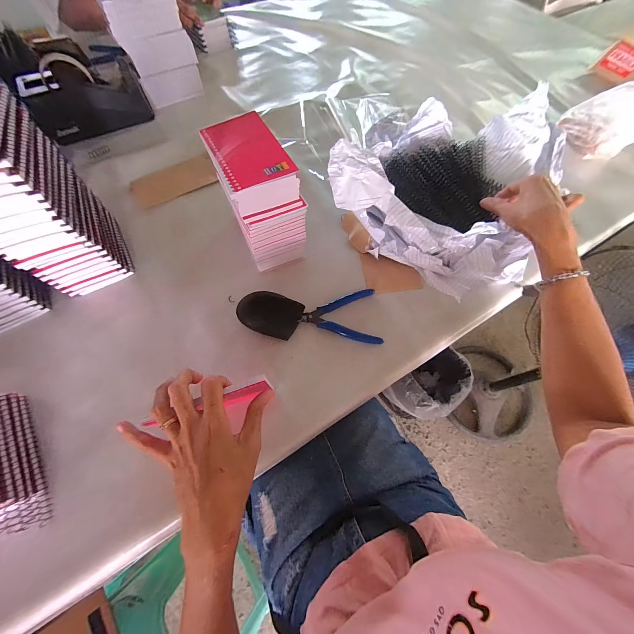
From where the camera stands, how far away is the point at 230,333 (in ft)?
1.320

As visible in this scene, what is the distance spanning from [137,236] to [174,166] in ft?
0.649

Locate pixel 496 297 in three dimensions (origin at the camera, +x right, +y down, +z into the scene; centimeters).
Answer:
(28.7, -3.1, 43.8)

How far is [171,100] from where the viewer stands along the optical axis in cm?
60.9

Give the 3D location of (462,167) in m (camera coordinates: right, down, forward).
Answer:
(0.235, -0.242, 0.442)

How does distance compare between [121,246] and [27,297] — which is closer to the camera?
[27,297]

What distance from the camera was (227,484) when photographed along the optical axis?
0.243 metres

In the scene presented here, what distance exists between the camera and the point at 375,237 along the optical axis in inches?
16.81

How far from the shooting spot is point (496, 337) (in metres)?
1.229

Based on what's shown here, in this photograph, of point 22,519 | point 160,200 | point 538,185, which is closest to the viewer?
point 22,519

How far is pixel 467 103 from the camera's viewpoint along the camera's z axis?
64.4 cm

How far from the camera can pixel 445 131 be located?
0.455m

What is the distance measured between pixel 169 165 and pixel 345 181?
15.61 inches

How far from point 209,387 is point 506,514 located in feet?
3.856

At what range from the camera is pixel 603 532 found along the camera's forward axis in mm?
216

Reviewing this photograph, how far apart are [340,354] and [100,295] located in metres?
0.376

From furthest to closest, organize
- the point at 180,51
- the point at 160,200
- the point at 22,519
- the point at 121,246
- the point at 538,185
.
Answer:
the point at 180,51 > the point at 160,200 > the point at 121,246 > the point at 538,185 > the point at 22,519

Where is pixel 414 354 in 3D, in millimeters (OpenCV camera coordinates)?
(141, 55, 394)

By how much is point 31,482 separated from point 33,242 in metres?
0.287

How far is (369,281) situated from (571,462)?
12.31 inches

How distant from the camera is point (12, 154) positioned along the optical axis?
27.4 centimetres

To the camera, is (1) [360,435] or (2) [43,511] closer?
(2) [43,511]

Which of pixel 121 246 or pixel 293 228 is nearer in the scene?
pixel 293 228
